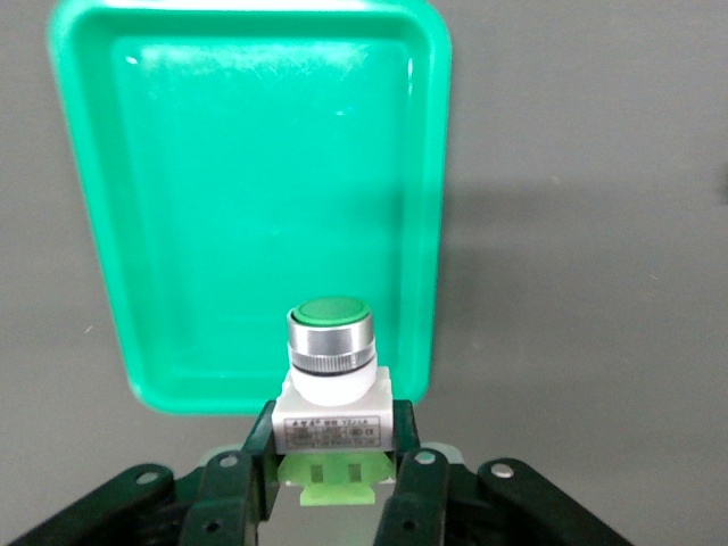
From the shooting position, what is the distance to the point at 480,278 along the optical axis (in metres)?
0.386

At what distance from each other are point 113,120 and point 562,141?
34.1 cm

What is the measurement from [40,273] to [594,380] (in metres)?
0.518

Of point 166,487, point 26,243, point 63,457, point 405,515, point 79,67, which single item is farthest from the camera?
point 63,457

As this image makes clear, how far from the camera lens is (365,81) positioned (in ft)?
1.061

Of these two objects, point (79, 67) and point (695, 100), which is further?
point (695, 100)

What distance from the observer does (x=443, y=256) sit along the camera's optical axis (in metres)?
0.378

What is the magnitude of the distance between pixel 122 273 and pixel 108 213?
49 millimetres

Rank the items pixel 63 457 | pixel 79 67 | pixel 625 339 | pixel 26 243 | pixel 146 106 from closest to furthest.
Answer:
pixel 79 67 → pixel 146 106 → pixel 26 243 → pixel 625 339 → pixel 63 457

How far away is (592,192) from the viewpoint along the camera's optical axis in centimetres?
35.9

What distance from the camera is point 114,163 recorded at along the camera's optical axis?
0.328 m

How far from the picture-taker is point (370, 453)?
14.0 cm

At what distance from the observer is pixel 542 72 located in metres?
0.325

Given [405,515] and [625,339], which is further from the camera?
[625,339]

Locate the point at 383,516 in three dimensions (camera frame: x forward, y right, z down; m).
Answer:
(0.088, 0.003, 0.048)

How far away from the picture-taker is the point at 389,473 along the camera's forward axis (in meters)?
0.142

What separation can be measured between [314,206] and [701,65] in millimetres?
309

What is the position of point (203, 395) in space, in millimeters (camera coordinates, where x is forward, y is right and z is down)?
(401, -150, 107)

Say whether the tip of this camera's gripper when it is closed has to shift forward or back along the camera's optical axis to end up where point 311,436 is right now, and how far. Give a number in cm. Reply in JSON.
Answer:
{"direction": "back", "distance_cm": 2.6}

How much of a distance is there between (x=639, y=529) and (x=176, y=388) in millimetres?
537

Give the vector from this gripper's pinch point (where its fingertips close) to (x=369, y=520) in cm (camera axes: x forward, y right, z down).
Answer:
(33.1, 1.2, 21.2)

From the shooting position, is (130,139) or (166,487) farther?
(130,139)

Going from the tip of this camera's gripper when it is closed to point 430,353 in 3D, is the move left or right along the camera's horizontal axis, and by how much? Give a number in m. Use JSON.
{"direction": "right", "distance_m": 0.065}

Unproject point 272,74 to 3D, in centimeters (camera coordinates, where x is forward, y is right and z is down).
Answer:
(32.1, -6.9, -14.9)

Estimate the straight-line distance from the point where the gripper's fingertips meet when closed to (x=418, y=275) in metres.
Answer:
0.207

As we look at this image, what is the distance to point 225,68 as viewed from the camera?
318mm

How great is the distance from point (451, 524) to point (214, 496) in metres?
0.057
